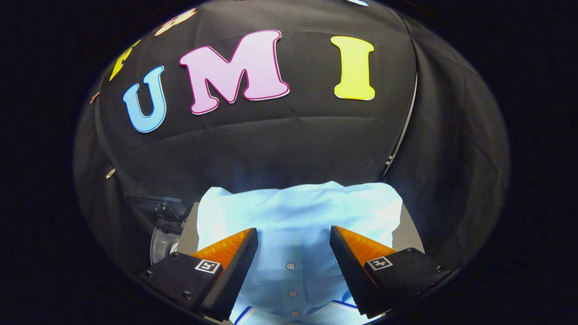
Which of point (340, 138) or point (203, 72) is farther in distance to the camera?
point (340, 138)

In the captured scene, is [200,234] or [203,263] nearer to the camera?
[203,263]

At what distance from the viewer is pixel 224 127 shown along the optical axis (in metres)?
0.514

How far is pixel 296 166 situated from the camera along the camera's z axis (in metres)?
0.650

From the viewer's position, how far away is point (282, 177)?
68.5cm

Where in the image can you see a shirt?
(299, 211)

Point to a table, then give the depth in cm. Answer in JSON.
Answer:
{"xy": [189, 231], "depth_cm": 19.6}

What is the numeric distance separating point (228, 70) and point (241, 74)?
4.9cm

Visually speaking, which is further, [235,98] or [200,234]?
[235,98]

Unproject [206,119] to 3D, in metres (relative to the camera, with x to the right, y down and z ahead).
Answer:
(-0.311, -0.185, 0.484)

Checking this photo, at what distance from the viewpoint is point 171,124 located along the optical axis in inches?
18.54

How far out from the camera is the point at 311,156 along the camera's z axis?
618 millimetres

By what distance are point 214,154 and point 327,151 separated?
474mm

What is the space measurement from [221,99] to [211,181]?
0.453m

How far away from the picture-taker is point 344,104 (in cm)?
47.8

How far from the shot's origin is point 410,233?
141 mm

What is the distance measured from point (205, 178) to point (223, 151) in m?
0.225

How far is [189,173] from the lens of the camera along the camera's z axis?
0.639m

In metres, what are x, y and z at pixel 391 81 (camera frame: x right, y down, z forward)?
(0.390, -0.368, 0.400)
